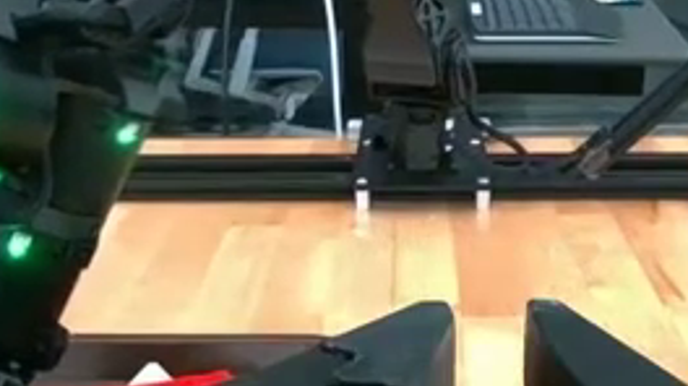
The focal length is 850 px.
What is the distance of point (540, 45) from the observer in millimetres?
1015

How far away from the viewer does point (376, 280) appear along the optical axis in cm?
63.8

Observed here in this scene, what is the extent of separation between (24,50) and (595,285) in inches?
17.36

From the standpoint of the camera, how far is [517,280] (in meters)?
0.626

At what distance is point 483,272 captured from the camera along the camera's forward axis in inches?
25.12

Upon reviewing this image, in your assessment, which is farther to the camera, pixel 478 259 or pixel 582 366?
pixel 478 259

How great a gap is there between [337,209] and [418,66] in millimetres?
150

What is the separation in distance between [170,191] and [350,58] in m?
0.364

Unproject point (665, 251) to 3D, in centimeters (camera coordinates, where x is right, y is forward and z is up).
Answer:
(25.5, 65.2, -4.6)

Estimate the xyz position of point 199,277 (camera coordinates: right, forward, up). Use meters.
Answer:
(-0.109, 0.654, -0.065)

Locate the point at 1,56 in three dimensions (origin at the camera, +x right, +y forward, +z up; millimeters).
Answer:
(-121, 306, 48)

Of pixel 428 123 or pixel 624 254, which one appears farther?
pixel 428 123

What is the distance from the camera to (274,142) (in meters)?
0.895

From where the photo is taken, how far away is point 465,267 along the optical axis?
2.127ft

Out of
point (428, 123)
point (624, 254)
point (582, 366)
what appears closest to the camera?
point (582, 366)

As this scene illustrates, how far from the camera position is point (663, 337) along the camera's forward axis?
1.788ft

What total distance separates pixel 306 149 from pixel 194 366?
0.396 metres

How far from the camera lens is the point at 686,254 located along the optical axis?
0.646 metres

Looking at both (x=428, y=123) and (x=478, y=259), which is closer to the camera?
(x=478, y=259)

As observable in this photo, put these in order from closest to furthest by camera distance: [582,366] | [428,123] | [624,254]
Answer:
[582,366] → [624,254] → [428,123]

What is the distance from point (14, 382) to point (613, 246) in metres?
0.481

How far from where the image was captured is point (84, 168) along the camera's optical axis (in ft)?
1.082

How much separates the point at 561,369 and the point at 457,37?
0.653 m
